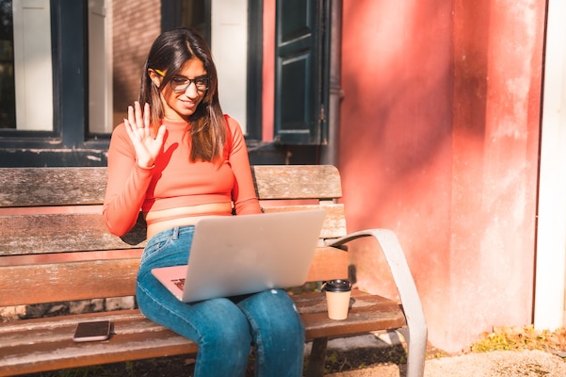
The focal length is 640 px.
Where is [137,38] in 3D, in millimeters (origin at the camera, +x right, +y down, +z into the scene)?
(-1945, -2001, 8503)

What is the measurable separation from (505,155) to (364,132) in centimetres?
93

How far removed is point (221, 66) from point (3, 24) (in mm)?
1602

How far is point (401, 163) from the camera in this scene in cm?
352

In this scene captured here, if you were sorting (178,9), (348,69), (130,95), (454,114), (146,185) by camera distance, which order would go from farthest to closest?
(130,95), (178,9), (348,69), (454,114), (146,185)

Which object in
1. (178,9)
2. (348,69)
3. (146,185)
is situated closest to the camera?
(146,185)

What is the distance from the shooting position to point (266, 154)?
470 centimetres

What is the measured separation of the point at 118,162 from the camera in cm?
229

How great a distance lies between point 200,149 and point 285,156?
7.70ft

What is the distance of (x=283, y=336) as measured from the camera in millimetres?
1901

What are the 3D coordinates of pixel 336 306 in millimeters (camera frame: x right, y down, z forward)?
(187, 412, 2226)

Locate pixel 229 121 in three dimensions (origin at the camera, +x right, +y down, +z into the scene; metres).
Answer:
(-0.22, -0.28, 2.63)

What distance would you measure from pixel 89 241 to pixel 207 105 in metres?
0.70

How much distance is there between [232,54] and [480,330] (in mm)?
2873

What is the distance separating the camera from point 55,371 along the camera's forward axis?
292 cm

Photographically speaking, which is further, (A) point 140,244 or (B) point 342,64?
(B) point 342,64

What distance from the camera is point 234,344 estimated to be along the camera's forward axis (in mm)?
1822

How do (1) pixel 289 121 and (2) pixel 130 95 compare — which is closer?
(1) pixel 289 121

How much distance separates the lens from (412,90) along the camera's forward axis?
3401mm

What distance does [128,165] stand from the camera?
230cm

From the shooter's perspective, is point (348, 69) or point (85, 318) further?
point (348, 69)

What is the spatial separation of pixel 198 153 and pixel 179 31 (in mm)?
453

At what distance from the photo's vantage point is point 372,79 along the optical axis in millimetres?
3787
